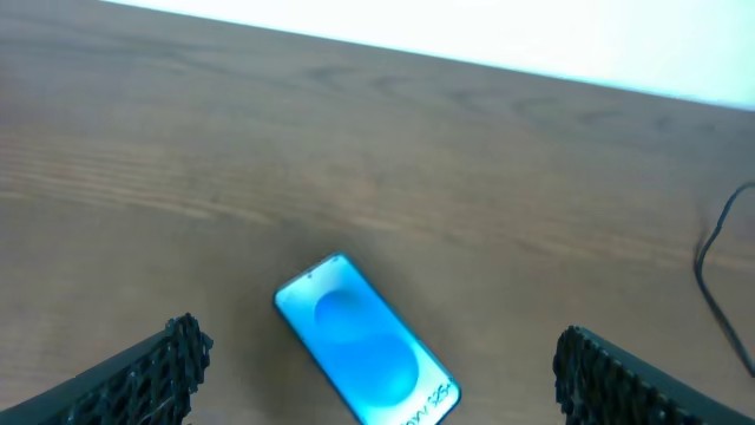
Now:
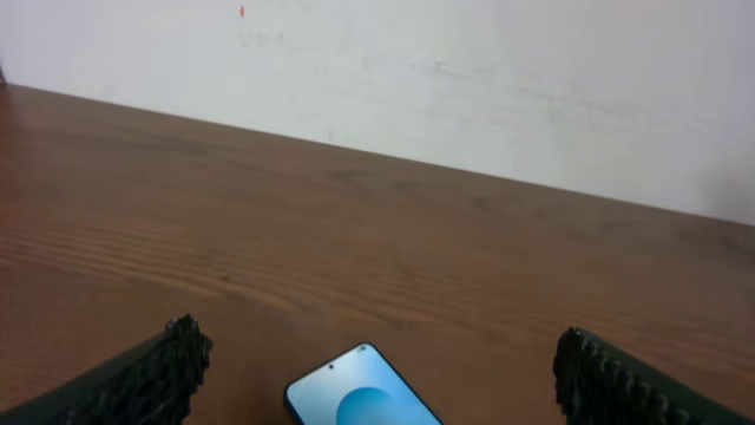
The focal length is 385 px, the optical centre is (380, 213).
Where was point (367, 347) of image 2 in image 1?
[339, 258]
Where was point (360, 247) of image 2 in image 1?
[337, 158]
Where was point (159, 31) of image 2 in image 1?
out of view
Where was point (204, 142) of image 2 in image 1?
[174, 42]
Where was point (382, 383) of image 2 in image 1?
[352, 286]
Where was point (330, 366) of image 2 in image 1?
[309, 276]
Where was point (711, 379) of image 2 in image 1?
[636, 268]
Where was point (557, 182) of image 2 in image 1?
[547, 67]
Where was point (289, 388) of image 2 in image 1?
[276, 296]
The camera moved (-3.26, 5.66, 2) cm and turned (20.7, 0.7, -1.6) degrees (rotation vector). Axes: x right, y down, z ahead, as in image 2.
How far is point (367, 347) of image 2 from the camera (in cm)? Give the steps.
Same point in image 1: (339, 258)
Lens distortion: small
Without the rotation = (339, 258) rotated by (-20.7, -0.7, 1.6) degrees = (326, 411)
Disparity in y = 411 - 347 = 64 px
Pixels from centre = 411 - 213 = 198 px
Depth = (focal length * move down - pixels from centre * move ahead) / disparity = (385 * 5.66 - 198 * 2) / 64 = (2179.1 - 396) / 64 = 1783.1 / 64 = 27.9 cm
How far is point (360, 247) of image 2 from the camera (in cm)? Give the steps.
Same point in image 1: (337, 158)
Lens distortion: small
Without the rotation = (337, 158) rotated by (-20.7, -0.7, 1.6) degrees = (331, 298)
Disparity in y = 298 - 247 = 51 px
Pixels from centre = 298 - 213 = 85 px
Depth = (focal length * move down - pixels from centre * move ahead) / disparity = (385 * 5.66 - 85 * 2) / 51 = (2179.1 - 170) / 51 = 2009.1 / 51 = 39.4 cm
